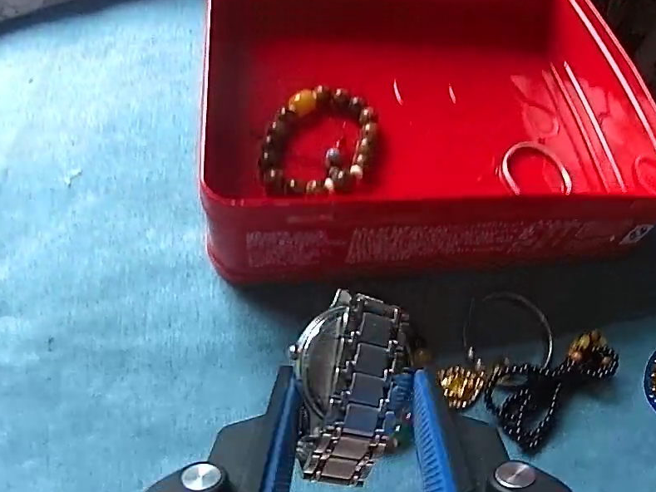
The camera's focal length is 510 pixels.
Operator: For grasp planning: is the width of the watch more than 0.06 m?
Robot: No
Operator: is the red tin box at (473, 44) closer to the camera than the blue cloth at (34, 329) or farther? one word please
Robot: Farther
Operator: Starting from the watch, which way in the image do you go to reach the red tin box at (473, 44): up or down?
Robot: Up
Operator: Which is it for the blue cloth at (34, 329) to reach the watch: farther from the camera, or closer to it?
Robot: Closer
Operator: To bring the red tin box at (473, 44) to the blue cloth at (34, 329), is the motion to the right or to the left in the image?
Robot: Left
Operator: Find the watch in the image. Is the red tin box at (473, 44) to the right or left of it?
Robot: Right
